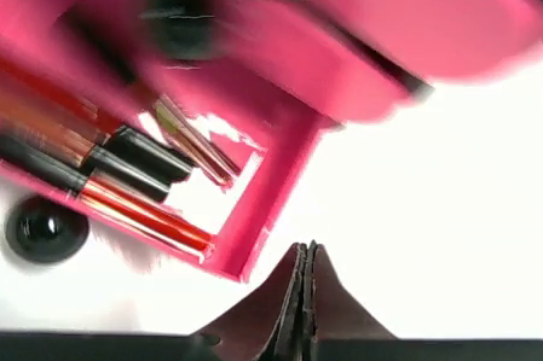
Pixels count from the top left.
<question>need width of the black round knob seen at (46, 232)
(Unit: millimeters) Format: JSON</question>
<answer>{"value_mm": 34}</answer>
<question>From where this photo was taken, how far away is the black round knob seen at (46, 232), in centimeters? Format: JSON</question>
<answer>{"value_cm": 19.9}</answer>
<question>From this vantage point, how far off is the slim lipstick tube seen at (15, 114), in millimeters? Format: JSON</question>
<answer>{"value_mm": 199}</answer>
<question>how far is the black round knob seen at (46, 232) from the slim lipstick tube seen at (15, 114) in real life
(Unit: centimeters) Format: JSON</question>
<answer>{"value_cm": 5.2}</answer>
